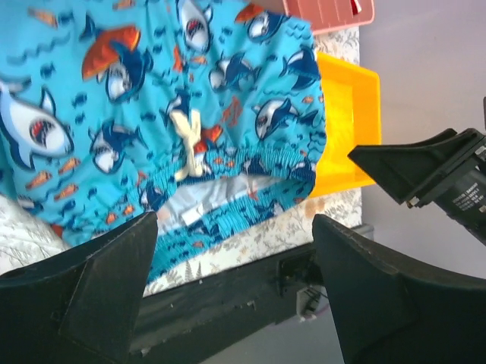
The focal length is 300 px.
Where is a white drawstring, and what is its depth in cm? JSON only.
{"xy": [190, 132], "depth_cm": 35.8}
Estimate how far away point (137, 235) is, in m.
0.123
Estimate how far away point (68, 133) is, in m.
0.280
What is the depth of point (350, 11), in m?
0.568
